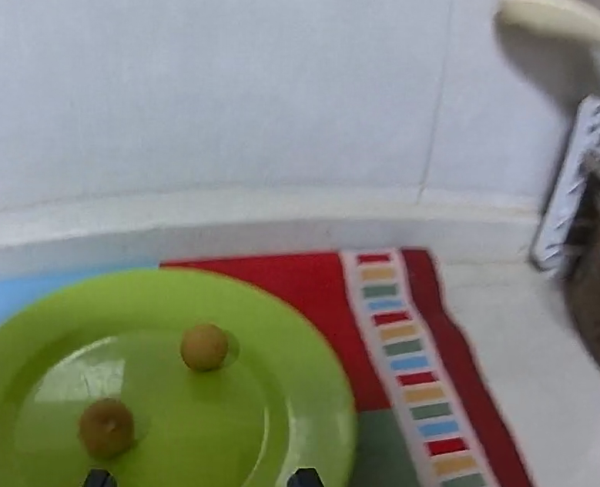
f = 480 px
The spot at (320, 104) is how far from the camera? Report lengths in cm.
It's roughly 31.1 cm from the lens.
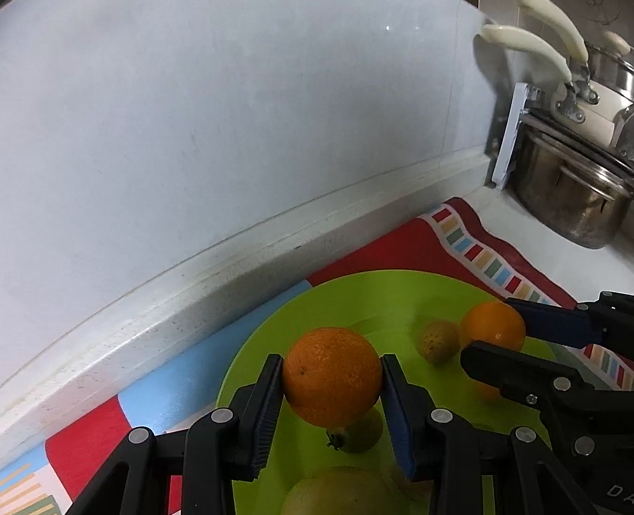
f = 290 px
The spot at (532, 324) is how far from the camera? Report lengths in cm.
It's roughly 11.2 cm from the lens.
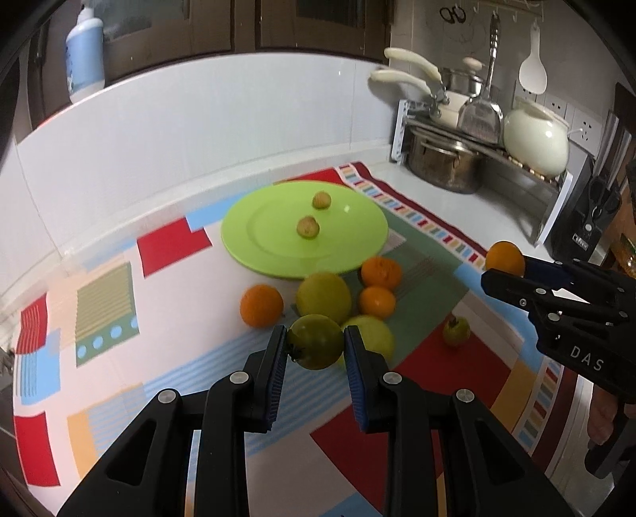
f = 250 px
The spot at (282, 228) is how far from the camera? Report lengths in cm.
It's roughly 32.6 cm from the lens.
